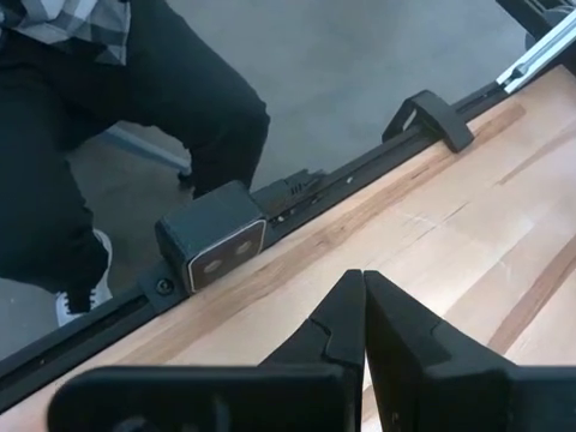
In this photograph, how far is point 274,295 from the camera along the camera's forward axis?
227mm

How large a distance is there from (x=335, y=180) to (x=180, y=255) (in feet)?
0.432

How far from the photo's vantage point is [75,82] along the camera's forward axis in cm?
60.5

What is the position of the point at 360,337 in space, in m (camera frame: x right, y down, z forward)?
(0.013, 0.021, 0.066)

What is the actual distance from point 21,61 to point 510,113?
1.994ft

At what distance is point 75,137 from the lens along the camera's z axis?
70.9cm

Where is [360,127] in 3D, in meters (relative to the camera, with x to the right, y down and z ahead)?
(0.270, -0.325, 1.421)

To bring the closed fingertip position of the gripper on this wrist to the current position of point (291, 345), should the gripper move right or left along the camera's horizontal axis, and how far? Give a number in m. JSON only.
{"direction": "left", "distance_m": 0.020}

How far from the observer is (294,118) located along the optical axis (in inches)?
54.38

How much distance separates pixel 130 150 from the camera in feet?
3.622

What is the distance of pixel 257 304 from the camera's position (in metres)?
0.223

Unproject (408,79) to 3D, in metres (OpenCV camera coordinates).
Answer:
(0.507, -0.571, 1.593)

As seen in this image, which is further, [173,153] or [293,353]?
[173,153]

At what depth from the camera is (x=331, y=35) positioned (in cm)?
162.5

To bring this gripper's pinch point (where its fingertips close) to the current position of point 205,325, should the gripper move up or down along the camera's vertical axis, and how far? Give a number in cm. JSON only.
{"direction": "down", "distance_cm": 4.0}

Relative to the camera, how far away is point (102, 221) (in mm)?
1056

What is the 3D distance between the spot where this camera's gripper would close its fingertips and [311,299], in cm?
12.6

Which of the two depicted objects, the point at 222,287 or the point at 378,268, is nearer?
the point at 222,287

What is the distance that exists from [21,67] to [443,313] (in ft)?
2.026

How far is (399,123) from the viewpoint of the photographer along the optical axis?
0.338 metres

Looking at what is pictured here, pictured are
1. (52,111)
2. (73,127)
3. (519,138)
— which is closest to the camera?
(519,138)

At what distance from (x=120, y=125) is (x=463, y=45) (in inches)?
61.31

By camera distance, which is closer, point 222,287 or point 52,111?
point 222,287

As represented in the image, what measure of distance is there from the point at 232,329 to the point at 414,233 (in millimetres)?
137

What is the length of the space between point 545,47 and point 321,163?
38.71 inches

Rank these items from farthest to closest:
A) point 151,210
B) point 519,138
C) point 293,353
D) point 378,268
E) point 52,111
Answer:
point 151,210 > point 52,111 > point 519,138 > point 378,268 > point 293,353

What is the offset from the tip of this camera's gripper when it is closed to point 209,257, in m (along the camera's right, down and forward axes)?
(-0.057, 0.000, 0.075)
